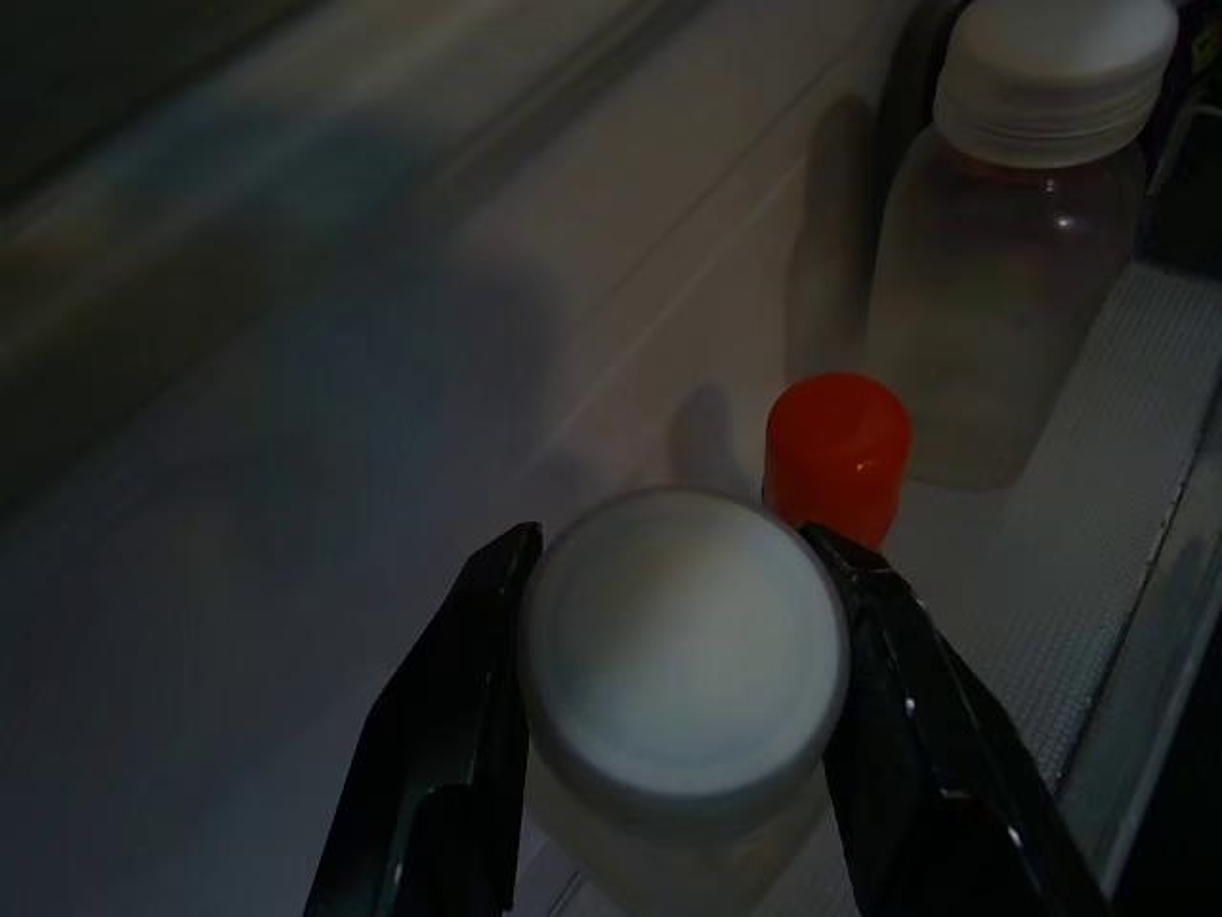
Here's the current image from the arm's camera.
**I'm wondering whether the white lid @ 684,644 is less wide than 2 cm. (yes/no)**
no

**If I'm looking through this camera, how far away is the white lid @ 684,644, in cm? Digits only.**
7.9

